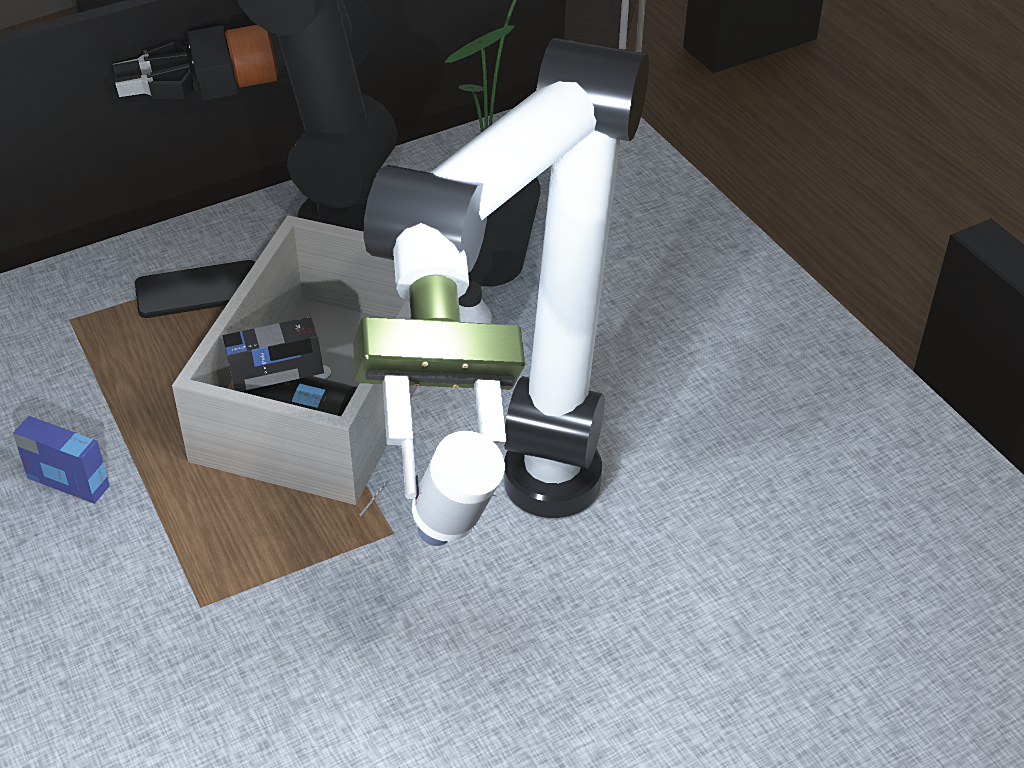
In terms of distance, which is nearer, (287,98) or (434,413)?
(434,413)

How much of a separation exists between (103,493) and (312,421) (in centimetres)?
26.4

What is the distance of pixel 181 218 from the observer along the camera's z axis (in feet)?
6.57

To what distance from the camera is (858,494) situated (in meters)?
1.67

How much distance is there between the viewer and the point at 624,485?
5.512 ft

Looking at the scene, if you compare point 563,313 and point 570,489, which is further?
point 570,489

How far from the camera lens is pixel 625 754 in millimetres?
1442

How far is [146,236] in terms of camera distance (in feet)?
6.48

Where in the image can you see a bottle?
[457, 487]

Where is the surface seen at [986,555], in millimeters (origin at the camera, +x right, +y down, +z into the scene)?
(500, 181, 1615)

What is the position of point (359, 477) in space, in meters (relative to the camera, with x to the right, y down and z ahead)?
(-0.164, 0.100, 1.646)

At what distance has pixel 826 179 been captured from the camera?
3.41 m

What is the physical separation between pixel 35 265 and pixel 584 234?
32.09 inches

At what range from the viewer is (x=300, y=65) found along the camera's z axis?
1.77 meters

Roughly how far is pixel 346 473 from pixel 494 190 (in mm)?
415

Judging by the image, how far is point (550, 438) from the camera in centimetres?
157.6

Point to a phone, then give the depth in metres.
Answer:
(189, 288), 1.890 metres

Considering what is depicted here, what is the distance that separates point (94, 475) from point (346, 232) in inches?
15.95

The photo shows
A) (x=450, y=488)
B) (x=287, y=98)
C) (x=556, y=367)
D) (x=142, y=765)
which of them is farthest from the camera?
(x=287, y=98)
